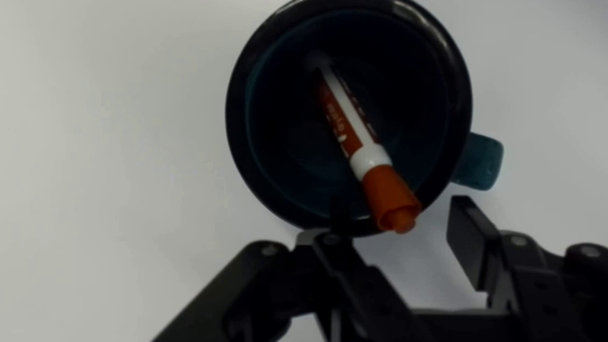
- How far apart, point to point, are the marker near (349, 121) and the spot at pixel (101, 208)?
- The marker near (349, 121) and the spot at pixel (101, 208) sit about 0.184 metres from each other.
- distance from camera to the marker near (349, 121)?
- The marker near (349, 121) has a depth from the camera of 0.185 metres.
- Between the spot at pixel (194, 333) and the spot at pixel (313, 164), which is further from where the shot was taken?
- Of the spot at pixel (313, 164) and the spot at pixel (194, 333), the one with the larger depth is the spot at pixel (313, 164).
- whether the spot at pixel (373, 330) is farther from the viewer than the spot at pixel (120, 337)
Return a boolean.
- False
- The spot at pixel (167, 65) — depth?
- The depth of the spot at pixel (167, 65) is 0.258 metres.
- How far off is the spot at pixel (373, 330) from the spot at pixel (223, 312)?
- The vector from the spot at pixel (223, 312) to the spot at pixel (373, 330) has a length of 0.035 metres.
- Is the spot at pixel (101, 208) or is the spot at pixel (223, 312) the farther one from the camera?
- When the spot at pixel (101, 208) and the spot at pixel (223, 312) are compared by camera distance, the farther is the spot at pixel (101, 208).
